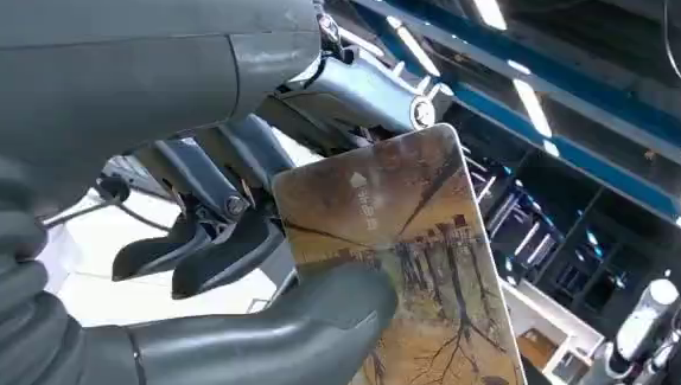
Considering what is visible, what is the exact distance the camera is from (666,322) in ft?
5.820

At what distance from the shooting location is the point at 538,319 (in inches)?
113.66

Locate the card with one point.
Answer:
[417,312]

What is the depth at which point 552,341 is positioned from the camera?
2.849 meters

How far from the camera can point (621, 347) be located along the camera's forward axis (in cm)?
179.0
